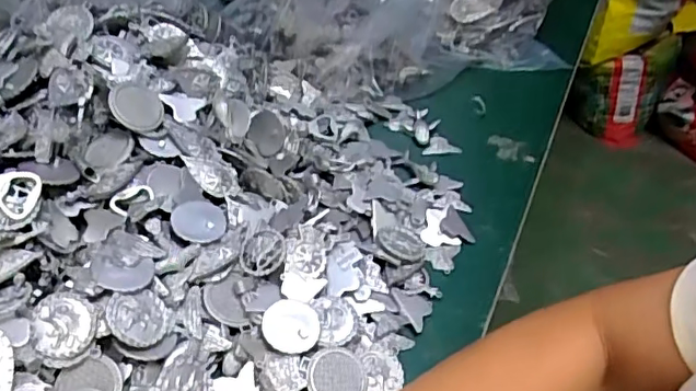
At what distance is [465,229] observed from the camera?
50.4 cm

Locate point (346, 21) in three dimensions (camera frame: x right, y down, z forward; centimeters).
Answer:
(-0.2, -18.7, 68.2)

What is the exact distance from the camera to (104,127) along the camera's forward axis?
0.47 meters

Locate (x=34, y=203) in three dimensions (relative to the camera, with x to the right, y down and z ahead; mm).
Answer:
(-193, 5, 376)

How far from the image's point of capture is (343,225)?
49.0 cm

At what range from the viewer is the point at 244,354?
0.39m

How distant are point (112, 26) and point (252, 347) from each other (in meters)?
0.28

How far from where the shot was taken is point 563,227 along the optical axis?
1817 mm

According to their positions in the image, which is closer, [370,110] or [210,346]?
[210,346]

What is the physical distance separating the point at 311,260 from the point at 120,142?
0.539 feet

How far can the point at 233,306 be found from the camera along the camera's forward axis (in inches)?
16.06

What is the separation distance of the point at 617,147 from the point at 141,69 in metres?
1.66

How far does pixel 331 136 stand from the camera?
0.57 metres

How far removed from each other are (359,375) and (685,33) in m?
1.76

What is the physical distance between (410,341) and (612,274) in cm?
130.7

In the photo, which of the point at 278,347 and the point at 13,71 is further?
the point at 13,71

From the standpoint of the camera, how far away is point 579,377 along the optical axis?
0.35m

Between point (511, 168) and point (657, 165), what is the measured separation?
4.799 feet

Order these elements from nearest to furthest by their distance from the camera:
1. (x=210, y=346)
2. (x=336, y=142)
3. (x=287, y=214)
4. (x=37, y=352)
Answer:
(x=37, y=352), (x=210, y=346), (x=287, y=214), (x=336, y=142)

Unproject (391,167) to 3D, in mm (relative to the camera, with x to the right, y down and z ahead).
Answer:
(38, -25, 553)

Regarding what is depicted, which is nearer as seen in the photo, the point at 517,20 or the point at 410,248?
the point at 410,248

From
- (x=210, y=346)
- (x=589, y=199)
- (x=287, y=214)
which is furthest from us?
(x=589, y=199)

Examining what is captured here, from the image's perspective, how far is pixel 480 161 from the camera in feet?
1.91
